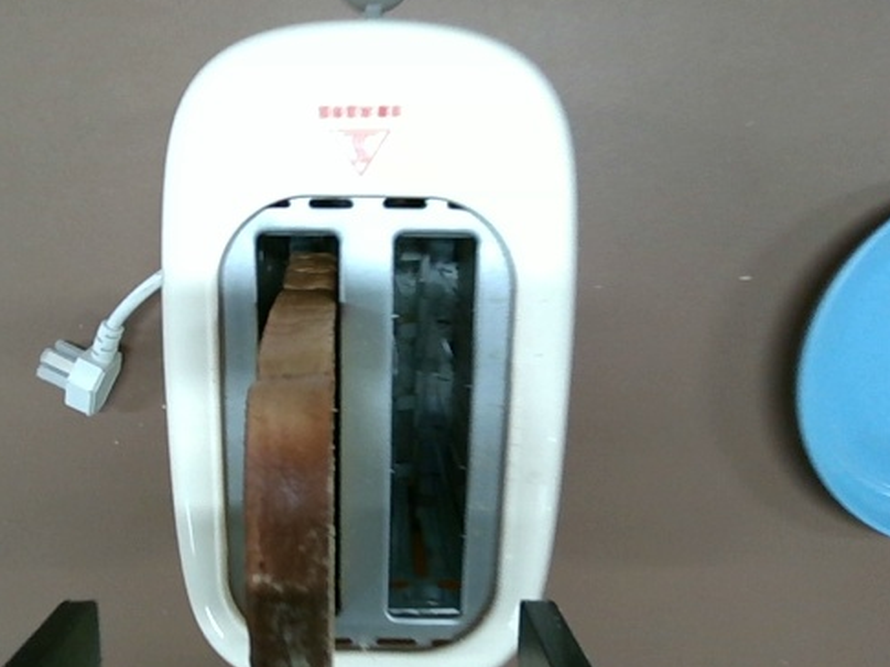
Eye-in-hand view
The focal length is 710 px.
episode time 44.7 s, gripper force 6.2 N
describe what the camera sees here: A white two-slot toaster seen from above sits on a brown surface, with a slice of bread in the left slot and the right slot empty. Its white plug lies to the left, and part of a blue plate shows at the right edge. Two dark gripper tips poke in at the bottom.
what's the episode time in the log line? 44.7 s
What distance along the pointing axis separates the jaws from the white toaster at pixel (369,101) (millimetres)? 47
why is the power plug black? It isn't black, the plug is white.
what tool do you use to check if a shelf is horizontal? A spirit level
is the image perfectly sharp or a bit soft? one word Soft
Do you need to move left to be aligned with the white toaster at pixel (369,101)? True or false? false
How far left/right, up/down and in/out from the fingertips is the blue plate at pixel (879,376) (millimetres)? Positive means left and down and forward. -287, -28, +211
